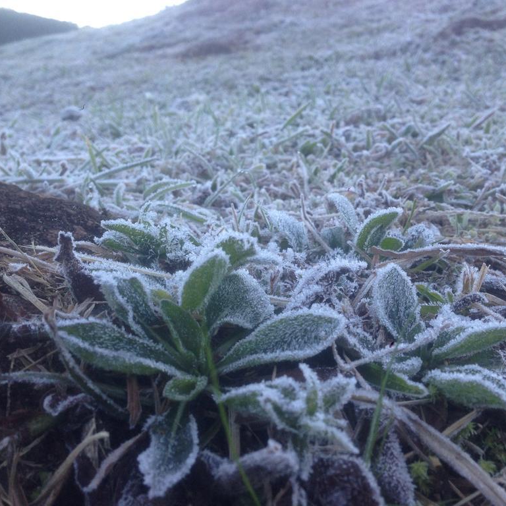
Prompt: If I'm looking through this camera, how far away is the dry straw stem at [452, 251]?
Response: 28.7 cm

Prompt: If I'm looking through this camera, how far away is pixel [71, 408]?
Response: 21.3 cm

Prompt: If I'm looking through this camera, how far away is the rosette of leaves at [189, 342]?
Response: 22.8 cm

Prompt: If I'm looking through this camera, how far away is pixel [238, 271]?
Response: 24.4 cm

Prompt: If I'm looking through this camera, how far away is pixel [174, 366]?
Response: 22.2 cm

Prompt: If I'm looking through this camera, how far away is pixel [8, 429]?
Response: 20.3 cm

